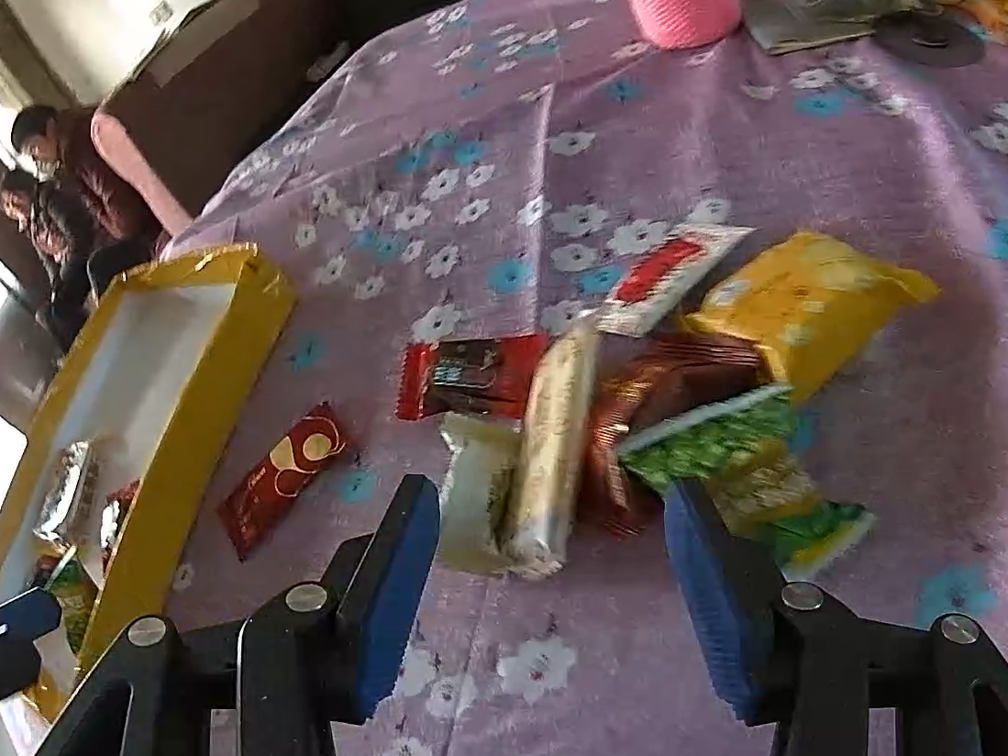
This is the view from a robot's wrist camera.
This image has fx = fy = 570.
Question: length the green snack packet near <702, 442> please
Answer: 2.0 inches.

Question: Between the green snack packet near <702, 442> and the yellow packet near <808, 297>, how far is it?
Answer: 2.4 inches.

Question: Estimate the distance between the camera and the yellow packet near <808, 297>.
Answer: 6.6 inches.

